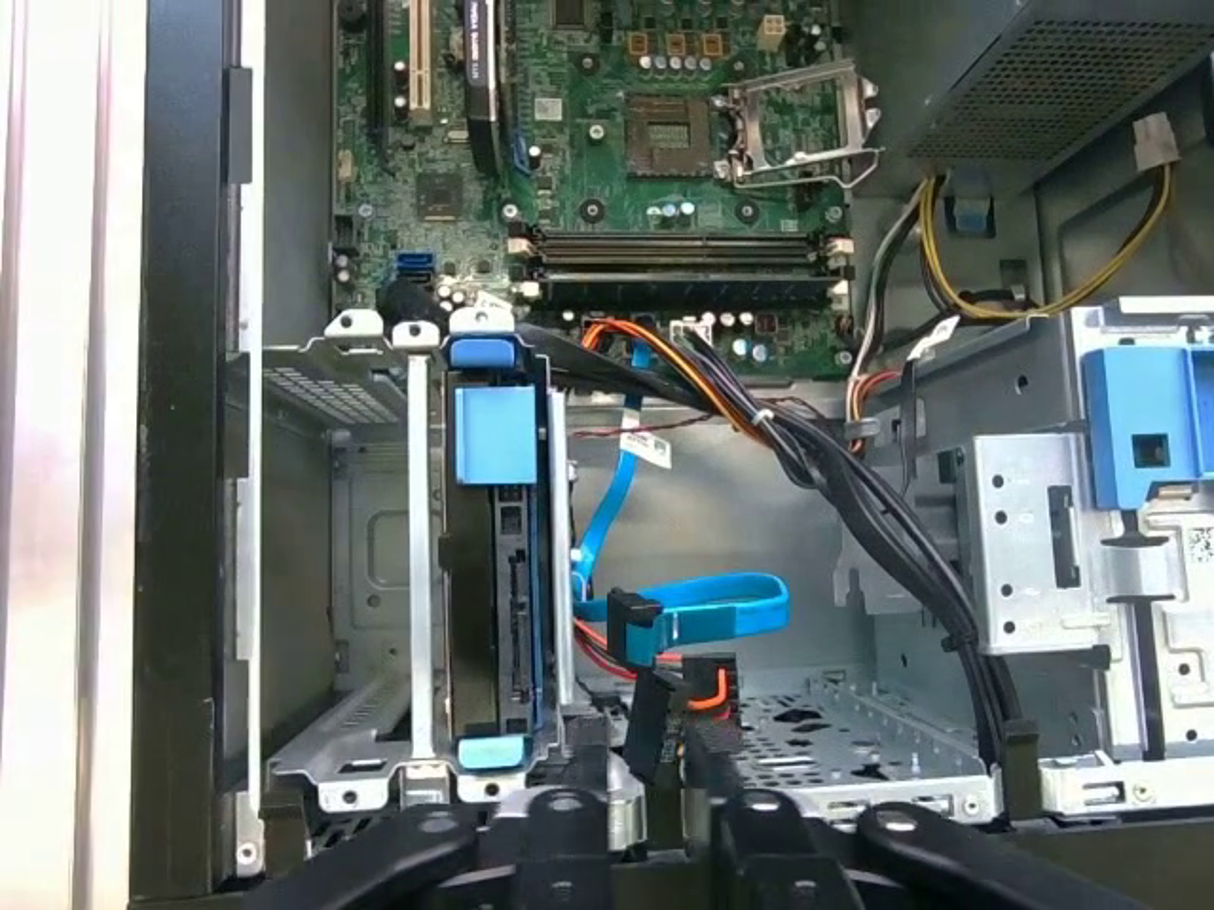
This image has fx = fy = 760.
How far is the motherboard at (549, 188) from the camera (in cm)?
36.3
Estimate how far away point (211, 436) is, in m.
0.180
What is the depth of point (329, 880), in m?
0.092
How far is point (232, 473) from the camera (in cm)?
18.5
